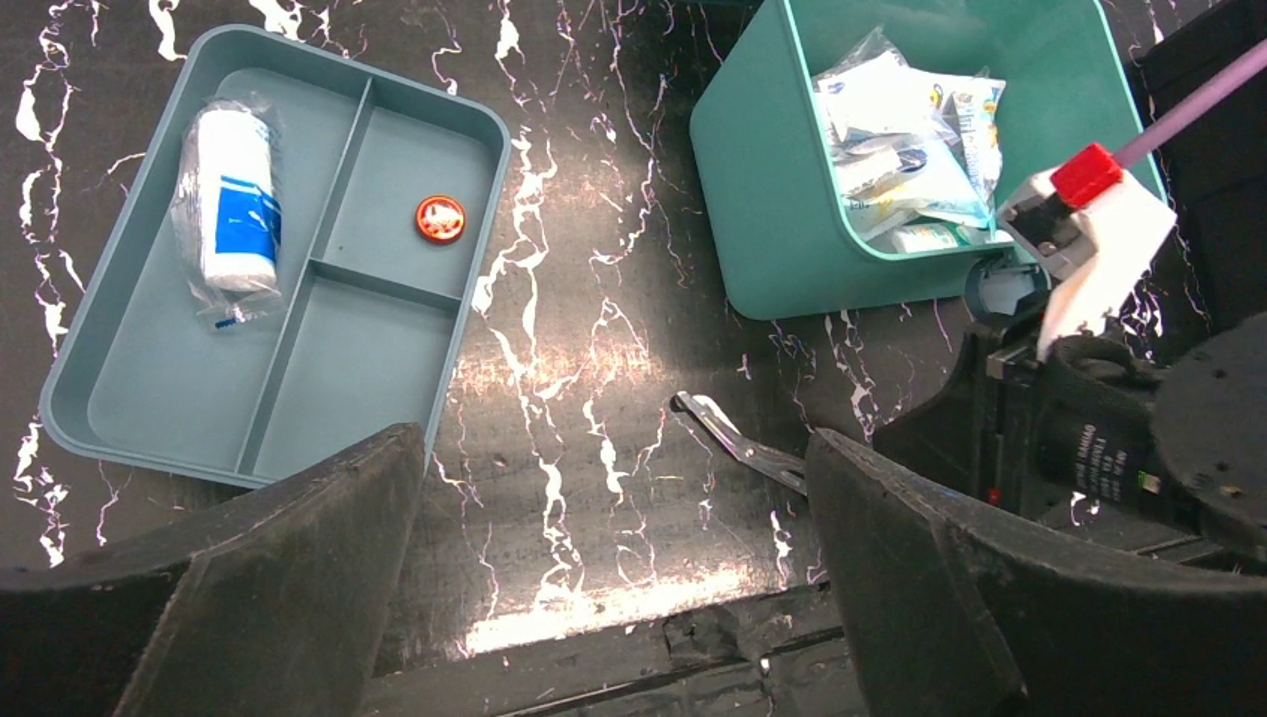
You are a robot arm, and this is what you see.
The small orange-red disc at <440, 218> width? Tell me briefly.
Probably around 26 millimeters.
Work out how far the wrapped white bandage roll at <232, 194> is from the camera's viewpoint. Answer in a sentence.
The wrapped white bandage roll at <232, 194> sits about 293 millimeters away.
